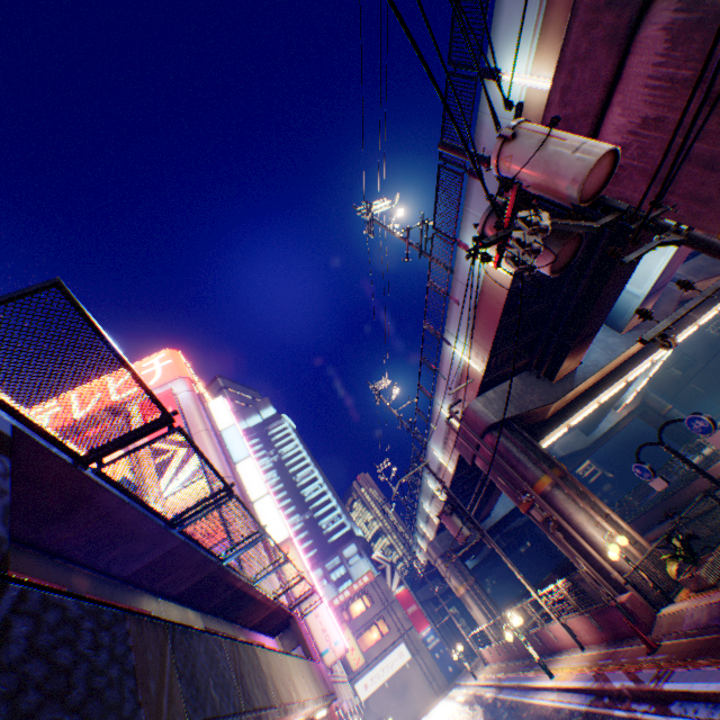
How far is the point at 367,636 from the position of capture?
38875mm

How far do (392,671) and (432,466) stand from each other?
26.1 meters

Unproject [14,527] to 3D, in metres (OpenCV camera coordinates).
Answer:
(-4.43, 2.14, 4.61)

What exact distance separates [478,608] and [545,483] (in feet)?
72.8

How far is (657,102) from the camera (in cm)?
643

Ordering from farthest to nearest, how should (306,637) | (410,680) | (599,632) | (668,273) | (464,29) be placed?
(410,680), (668,273), (306,637), (599,632), (464,29)

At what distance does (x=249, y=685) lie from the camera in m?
5.96

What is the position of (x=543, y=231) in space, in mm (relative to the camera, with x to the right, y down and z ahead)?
(2499, -1750, 4891)

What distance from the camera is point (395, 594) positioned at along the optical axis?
135ft

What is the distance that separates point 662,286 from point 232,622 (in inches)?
915

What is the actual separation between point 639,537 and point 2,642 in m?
16.8

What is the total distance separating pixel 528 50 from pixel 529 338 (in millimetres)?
10259

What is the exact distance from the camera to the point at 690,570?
10.5 m

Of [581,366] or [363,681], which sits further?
[363,681]

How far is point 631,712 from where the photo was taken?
8.72 meters

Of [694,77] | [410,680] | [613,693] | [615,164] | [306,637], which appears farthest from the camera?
[410,680]

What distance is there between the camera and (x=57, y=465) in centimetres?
442

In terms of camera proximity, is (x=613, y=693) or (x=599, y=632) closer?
(x=613, y=693)

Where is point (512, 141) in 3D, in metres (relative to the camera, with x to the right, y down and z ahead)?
(2.36, -3.39, 5.58)

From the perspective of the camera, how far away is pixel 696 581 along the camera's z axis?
33.0 ft

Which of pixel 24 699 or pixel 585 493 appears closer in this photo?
pixel 24 699

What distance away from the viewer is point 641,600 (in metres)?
12.3

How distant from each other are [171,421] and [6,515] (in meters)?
1.98
